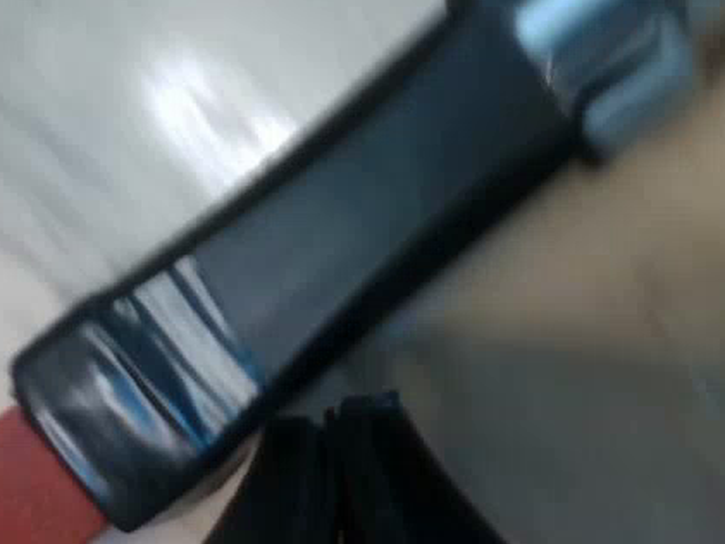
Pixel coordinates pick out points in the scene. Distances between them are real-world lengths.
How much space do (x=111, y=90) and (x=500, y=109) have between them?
5.8 centimetres

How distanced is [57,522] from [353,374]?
4.1cm

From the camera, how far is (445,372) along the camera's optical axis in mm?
136

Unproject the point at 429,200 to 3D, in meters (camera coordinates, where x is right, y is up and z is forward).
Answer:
(0.007, 0.007, 0.109)

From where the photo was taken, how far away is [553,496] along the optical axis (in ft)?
0.45

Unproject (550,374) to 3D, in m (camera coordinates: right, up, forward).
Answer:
(0.023, -0.013, 0.133)

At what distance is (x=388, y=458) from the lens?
0.10m

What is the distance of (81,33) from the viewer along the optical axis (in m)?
0.14

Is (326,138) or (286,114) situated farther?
(286,114)

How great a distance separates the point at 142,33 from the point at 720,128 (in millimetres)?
71

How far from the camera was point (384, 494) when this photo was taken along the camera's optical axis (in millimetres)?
88

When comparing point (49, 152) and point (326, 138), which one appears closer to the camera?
point (326, 138)

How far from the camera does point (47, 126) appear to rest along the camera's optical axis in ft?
0.46

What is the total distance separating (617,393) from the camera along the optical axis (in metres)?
0.13

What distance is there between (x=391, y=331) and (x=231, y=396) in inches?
1.05

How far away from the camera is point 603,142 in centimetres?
10.6

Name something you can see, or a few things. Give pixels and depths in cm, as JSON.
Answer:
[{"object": "handle", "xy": [341, 219], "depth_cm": 11.1}]
